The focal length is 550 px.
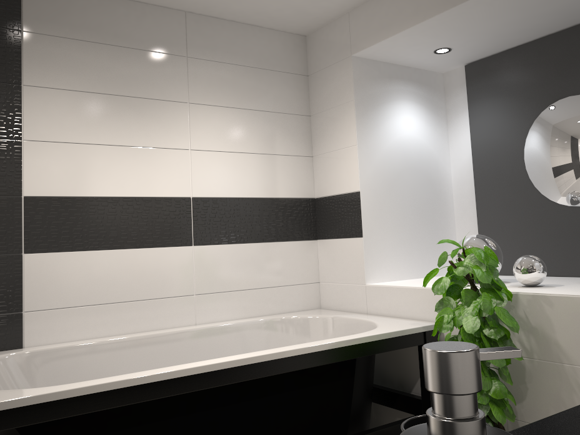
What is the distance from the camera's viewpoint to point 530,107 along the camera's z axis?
130 inches

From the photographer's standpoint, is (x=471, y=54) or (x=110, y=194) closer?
(x=110, y=194)

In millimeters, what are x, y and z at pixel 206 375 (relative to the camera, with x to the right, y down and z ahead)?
(-316, 598, 2122)

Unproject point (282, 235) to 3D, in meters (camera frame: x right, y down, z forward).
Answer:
(-0.05, 0.12, 3.54)

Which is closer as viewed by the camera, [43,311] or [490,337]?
[490,337]

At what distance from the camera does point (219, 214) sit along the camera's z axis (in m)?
3.30

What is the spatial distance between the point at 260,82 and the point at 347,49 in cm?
59

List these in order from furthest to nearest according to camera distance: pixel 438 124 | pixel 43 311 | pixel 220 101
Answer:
pixel 438 124
pixel 220 101
pixel 43 311

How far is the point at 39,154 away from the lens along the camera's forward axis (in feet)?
9.03

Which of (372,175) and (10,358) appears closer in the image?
(10,358)

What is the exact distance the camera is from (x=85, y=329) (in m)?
2.83

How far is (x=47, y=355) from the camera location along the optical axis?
2.64 meters

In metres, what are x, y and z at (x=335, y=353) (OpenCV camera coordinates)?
(0.20, 0.60, 2.48)

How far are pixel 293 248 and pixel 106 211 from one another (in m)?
1.22

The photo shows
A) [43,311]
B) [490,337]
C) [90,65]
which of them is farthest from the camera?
[90,65]

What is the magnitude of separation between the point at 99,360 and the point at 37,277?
508 mm

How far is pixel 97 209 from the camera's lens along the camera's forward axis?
9.52ft

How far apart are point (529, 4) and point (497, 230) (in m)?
1.38

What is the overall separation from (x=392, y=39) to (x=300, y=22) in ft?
2.30

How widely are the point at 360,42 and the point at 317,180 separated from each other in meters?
0.93

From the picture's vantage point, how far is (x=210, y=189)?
3.28m

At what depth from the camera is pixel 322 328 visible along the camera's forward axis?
3.32 meters

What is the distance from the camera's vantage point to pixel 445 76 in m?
3.84
